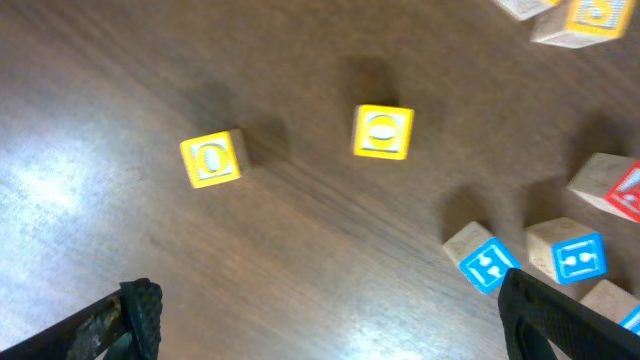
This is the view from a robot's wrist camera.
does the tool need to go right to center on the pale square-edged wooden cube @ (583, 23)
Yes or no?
Yes.
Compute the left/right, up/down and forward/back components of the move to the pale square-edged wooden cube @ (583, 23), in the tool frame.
Right: 14.4 cm, then up: 7.2 cm, then forward: 12.5 cm.
